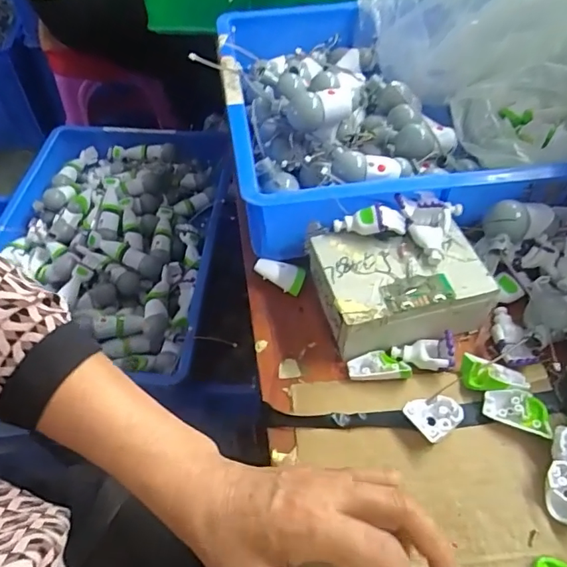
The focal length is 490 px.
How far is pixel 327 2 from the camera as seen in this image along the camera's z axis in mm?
654

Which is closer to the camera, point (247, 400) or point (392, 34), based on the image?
point (392, 34)

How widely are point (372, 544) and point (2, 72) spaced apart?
1.853m

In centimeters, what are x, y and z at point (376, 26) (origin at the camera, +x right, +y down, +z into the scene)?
(11.8, -32.7, 62.8)

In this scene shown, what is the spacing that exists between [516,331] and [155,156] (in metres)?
0.791

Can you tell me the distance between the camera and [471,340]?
1.311ft

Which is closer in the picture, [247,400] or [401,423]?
[401,423]

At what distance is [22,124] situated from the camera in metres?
1.718

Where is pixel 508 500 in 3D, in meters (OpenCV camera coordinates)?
(0.145, 0.140, 0.317)

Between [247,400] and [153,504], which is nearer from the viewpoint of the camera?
[153,504]

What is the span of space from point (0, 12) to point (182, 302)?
5.311 ft

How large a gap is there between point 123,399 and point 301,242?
8.07 inches

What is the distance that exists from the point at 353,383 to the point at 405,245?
0.386 ft

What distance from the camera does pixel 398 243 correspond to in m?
0.399

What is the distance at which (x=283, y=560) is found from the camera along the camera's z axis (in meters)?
0.243

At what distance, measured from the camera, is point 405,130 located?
0.481m

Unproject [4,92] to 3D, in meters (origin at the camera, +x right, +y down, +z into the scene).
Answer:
(-0.926, -0.633, 1.633)

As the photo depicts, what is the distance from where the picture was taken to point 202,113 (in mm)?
1332

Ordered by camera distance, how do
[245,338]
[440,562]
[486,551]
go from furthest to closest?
[245,338], [486,551], [440,562]

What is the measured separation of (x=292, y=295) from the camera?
435 mm

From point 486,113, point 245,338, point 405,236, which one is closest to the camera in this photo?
point 405,236

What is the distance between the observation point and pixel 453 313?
0.373 metres

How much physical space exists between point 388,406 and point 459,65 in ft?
1.300
